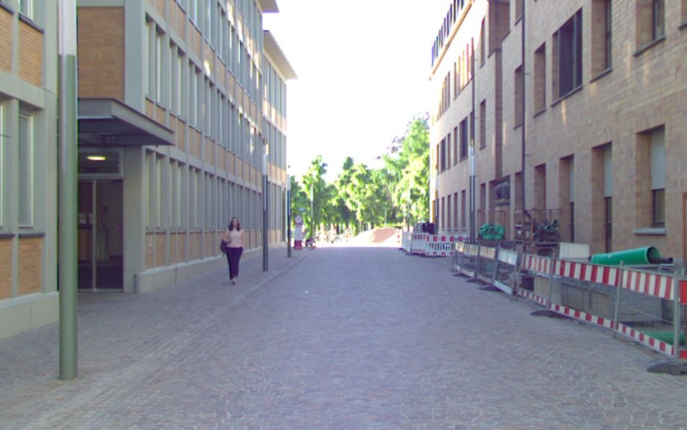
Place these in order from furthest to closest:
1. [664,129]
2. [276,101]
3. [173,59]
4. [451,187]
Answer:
[276,101]
[451,187]
[173,59]
[664,129]

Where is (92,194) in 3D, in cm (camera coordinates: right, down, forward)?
(-742, -58, 2237)

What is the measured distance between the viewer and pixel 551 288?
564 inches

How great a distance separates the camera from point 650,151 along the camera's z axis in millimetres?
16278

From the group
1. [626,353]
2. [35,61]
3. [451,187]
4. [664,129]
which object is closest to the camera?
[626,353]

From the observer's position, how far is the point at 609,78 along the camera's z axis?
58.8 ft

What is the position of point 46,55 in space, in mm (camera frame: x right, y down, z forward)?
(-4820, -2509, 12261)

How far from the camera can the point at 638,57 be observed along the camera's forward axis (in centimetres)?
1623

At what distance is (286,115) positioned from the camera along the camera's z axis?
192 ft

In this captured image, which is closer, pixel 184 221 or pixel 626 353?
pixel 626 353

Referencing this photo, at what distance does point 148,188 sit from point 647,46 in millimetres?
11957

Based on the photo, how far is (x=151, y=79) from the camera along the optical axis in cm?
1900

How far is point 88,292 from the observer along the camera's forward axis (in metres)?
17.7

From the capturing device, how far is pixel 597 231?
1929cm

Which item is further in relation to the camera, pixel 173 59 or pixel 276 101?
pixel 276 101

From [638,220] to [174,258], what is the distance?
40.3ft

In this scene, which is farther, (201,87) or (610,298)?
(201,87)

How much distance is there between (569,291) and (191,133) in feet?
45.2

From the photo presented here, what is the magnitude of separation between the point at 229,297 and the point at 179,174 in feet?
22.8

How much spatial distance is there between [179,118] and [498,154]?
15.2 m

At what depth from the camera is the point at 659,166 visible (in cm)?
1588

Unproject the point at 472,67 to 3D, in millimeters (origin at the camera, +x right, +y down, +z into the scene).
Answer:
(6575, -7330, 38676)

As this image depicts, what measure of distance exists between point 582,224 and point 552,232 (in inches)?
31.8
